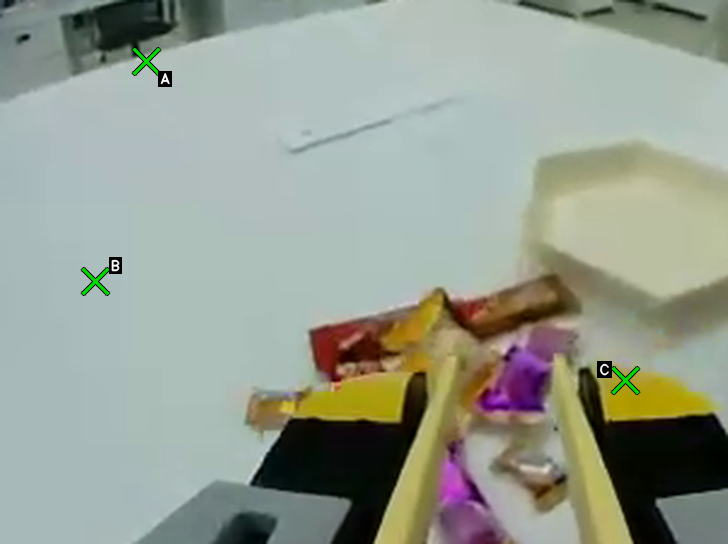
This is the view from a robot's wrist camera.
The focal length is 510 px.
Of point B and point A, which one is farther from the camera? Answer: Point A
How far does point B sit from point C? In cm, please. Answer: Roughly 42.4 cm
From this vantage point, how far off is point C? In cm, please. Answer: Roughly 9.3 cm
